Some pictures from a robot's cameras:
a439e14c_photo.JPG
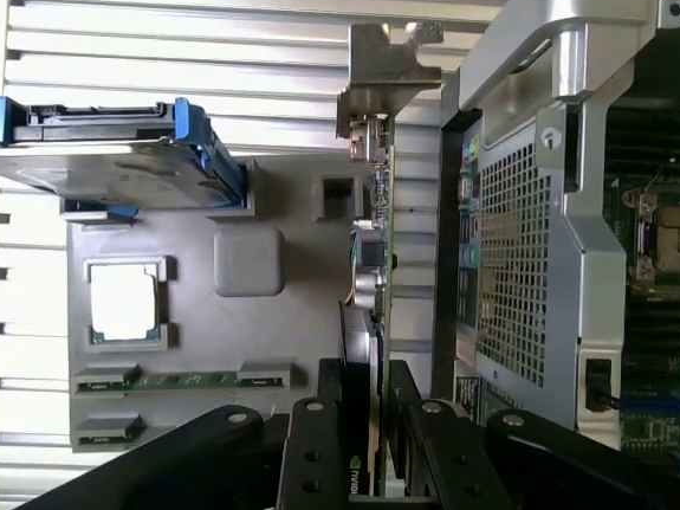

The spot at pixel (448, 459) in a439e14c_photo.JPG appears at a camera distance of 0.087 metres.
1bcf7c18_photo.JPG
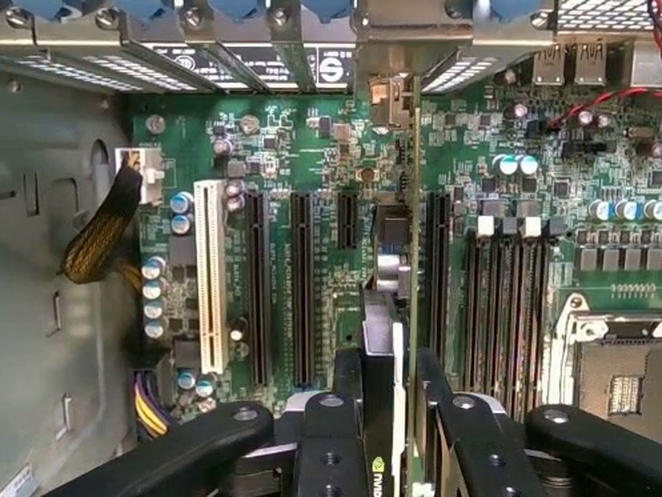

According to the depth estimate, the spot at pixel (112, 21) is 0.120 metres from the camera.
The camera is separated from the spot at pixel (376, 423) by 0.140 metres.
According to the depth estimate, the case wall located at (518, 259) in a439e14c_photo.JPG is 0.232 metres from the camera.
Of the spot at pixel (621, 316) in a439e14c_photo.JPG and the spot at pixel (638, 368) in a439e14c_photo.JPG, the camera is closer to the spot at pixel (621, 316) in a439e14c_photo.JPG.
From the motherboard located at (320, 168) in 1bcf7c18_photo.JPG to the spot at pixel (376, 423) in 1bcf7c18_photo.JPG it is 0.127 metres.
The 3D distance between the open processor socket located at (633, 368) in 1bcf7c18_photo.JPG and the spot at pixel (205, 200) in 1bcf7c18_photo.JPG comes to 0.215 metres.
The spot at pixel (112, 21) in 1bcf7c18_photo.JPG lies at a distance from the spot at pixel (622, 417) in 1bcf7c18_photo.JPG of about 0.271 metres.
